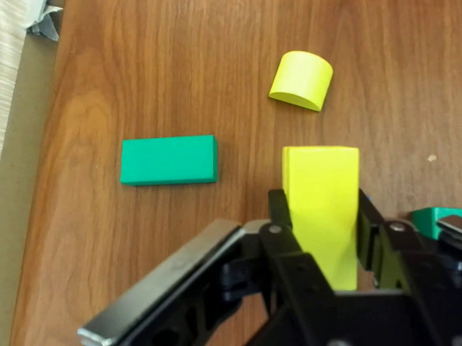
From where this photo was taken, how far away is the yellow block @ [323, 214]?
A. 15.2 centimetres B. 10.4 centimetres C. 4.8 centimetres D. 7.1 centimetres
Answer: A.
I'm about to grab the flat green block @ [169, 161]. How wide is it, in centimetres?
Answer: 3.0 centimetres
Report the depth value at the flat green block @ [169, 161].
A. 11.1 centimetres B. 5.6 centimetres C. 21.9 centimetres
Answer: C.
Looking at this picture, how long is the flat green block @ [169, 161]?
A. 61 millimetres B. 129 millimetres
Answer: A.
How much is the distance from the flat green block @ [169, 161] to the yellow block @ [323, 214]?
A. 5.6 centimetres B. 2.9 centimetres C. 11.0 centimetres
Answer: C.
